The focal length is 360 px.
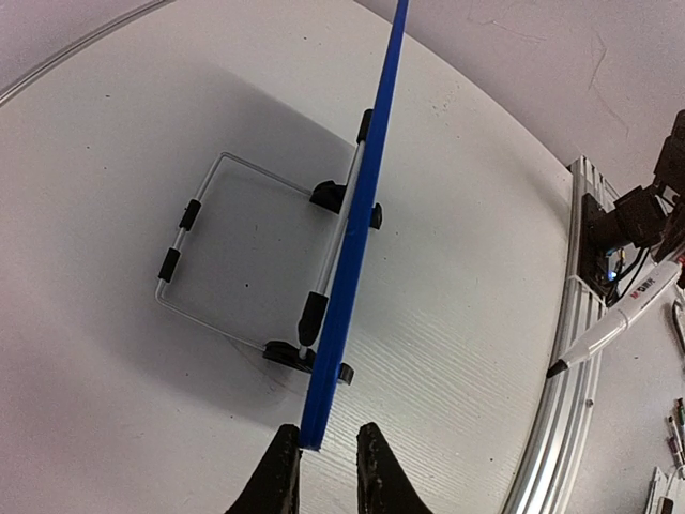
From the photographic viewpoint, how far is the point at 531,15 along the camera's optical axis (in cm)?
45.7

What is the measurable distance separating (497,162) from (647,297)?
1.478ft

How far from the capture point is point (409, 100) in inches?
19.02

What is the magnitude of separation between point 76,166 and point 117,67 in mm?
147

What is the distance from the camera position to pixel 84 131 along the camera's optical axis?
0.986ft

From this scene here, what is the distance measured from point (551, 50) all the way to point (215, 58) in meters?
0.536

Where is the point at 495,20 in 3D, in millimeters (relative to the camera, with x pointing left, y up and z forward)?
(-277, 393, 498)

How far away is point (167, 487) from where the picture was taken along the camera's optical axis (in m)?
0.216

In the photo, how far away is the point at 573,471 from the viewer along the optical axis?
1.067 feet

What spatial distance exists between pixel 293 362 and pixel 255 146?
0.716 ft

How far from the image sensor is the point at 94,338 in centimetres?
24.0

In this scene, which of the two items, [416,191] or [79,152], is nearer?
[79,152]

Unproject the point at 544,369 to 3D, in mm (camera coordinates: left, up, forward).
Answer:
(-259, -147, 381)

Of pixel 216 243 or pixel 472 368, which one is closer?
pixel 216 243

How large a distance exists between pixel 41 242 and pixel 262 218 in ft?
0.686

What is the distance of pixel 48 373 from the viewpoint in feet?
0.704

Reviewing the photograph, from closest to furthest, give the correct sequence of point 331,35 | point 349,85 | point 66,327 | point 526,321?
point 66,327 < point 526,321 < point 349,85 < point 331,35

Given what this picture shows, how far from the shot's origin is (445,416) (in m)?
0.316

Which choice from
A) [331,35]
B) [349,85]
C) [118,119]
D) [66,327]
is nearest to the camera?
[66,327]

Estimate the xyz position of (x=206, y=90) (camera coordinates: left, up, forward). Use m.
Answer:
(0.144, 0.181, 0.369)

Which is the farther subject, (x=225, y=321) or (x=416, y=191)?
(x=416, y=191)

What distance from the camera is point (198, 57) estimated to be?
38.6 cm

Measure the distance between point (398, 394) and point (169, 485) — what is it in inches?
8.27
